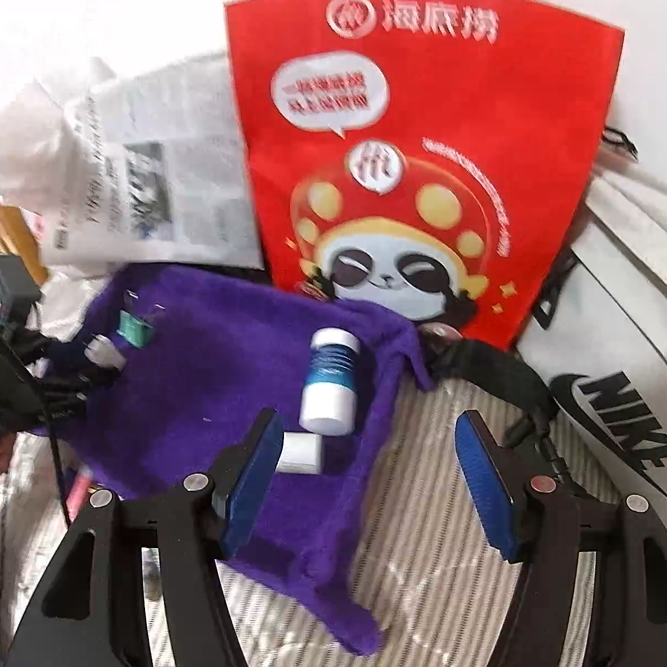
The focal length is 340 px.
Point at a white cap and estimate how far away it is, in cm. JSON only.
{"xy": [327, 334], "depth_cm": 25.9}
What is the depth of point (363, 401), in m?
0.254
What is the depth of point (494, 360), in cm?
26.0
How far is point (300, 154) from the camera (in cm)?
20.4
